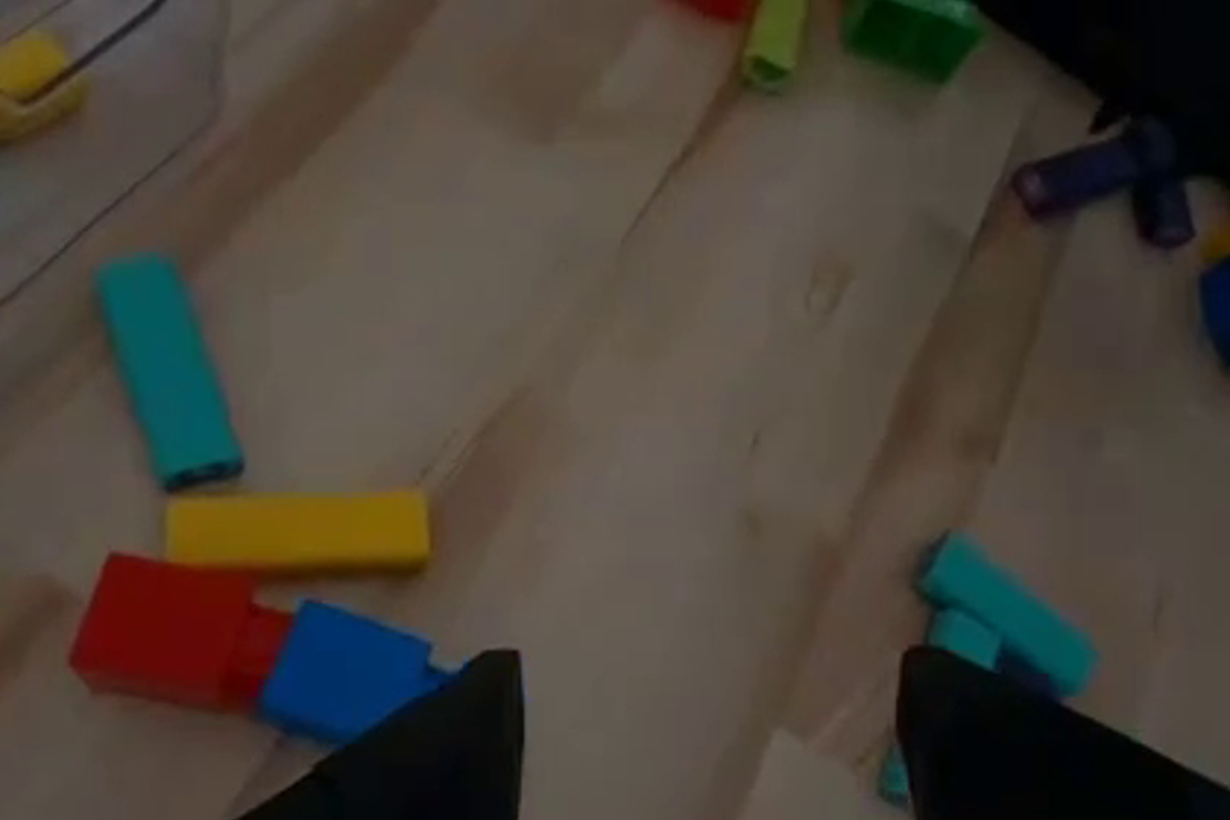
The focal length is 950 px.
To reach the red block at (180, 639), the cyan block at (967, 584) would have to move horizontally in the image, toward the left.
the red block at (180, 639) is the destination; in depth from the camera, the cyan block at (967, 584) goes closer
